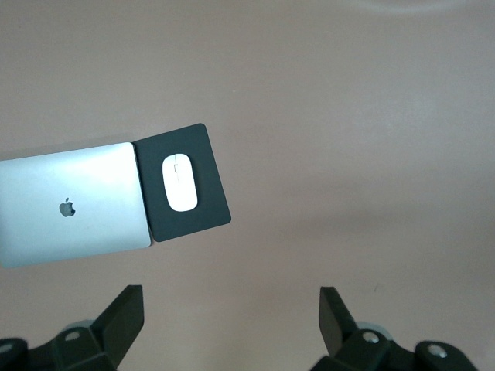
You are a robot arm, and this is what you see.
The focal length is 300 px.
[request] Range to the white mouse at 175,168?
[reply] approximately 0.581 m
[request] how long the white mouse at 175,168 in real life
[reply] approximately 0.112 m
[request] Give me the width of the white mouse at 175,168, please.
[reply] approximately 0.058 m
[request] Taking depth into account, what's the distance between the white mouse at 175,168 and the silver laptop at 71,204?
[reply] approximately 0.217 m
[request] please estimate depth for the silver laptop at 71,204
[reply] approximately 0.582 m
